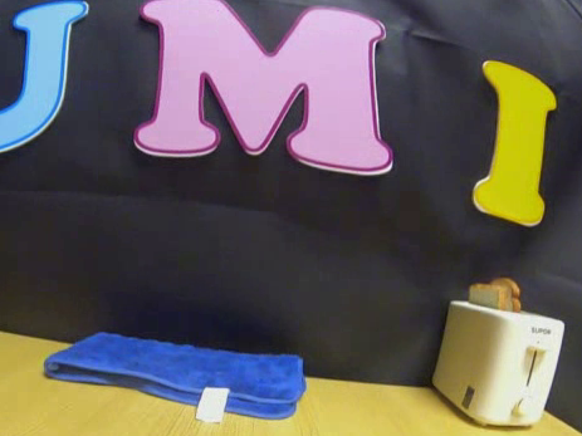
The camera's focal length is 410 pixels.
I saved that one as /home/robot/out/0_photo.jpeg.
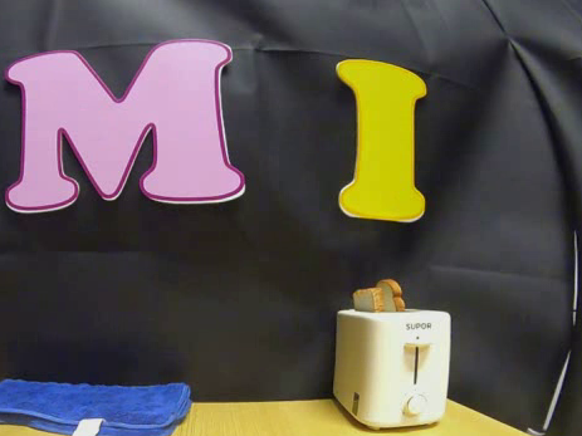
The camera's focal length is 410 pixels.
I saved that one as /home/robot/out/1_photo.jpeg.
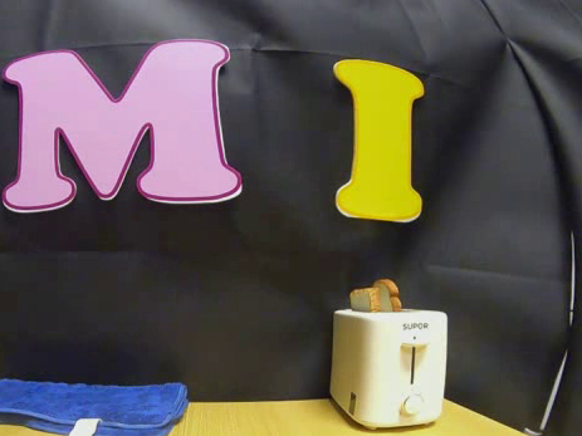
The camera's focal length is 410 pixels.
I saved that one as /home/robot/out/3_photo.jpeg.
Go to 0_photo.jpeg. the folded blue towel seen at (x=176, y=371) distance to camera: 20.2in
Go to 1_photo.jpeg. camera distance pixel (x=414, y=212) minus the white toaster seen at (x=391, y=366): 8.6in
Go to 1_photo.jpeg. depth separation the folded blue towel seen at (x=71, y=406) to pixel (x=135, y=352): 5.1in
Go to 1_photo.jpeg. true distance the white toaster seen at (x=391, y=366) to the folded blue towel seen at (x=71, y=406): 18.6in
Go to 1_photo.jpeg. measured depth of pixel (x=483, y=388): 26.5in
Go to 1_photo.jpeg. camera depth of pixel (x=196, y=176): 25.0in
